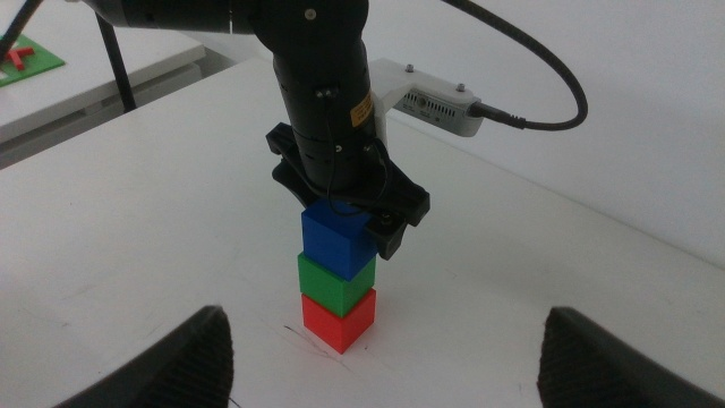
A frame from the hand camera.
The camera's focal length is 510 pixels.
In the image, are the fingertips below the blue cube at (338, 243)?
yes
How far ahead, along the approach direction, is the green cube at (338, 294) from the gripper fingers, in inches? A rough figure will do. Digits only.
11
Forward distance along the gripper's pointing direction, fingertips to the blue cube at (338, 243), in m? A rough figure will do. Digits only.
0.26
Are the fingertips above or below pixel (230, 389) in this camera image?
above
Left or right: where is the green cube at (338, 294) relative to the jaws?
left
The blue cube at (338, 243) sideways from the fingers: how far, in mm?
27 left
